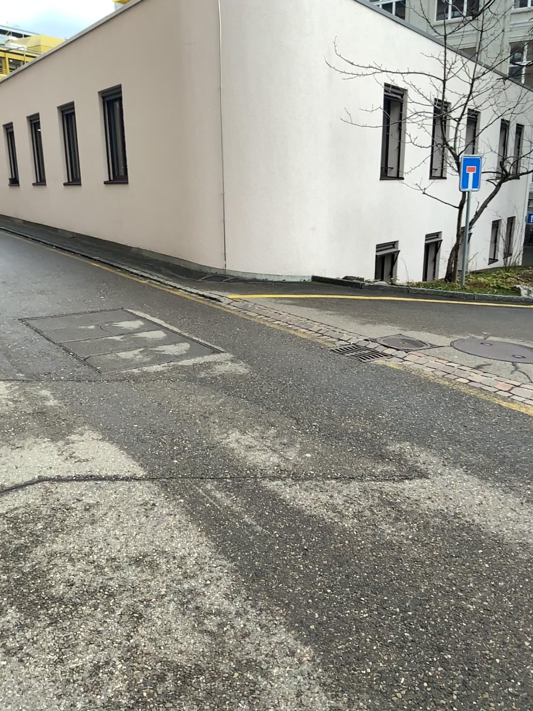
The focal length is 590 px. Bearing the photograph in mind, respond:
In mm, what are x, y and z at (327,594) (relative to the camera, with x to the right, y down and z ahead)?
(240, 951, 2279)

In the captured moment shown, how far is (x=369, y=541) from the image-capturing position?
8.63 ft

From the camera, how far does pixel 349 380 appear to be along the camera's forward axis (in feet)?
15.9

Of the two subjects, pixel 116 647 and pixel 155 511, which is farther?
pixel 155 511

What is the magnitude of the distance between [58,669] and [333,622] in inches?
37.1

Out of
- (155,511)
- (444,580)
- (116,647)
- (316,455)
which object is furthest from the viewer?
(316,455)

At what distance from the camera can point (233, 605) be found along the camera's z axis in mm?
2201

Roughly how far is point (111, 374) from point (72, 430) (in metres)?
1.10

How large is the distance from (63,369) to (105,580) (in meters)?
2.78

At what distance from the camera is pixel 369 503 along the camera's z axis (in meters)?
2.95

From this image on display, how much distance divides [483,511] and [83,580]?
188 cm

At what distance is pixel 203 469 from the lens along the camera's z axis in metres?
3.24

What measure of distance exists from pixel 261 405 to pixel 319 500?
1.29 meters

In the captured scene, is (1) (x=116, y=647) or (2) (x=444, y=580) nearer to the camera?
(1) (x=116, y=647)

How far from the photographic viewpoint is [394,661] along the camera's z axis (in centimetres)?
198

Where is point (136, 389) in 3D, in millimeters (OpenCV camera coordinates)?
(-966, 307, 4414)

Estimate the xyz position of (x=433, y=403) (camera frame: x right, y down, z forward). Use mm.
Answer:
(1246, 409, 4391)

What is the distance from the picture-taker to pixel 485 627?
2.14 m

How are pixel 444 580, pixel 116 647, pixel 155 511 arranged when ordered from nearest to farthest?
1. pixel 116 647
2. pixel 444 580
3. pixel 155 511

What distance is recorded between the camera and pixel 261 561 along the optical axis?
2.47 metres

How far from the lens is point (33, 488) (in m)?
2.97

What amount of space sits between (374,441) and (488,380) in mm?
1788
